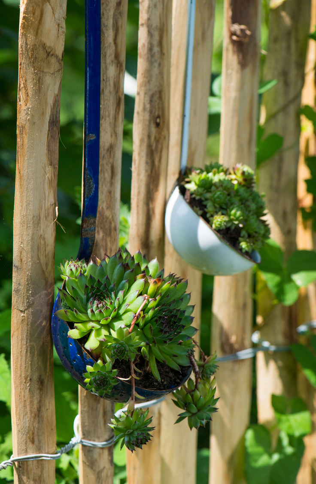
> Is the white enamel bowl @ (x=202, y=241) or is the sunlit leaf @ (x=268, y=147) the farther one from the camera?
The sunlit leaf.
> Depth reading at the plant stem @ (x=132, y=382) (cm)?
32.1 cm.
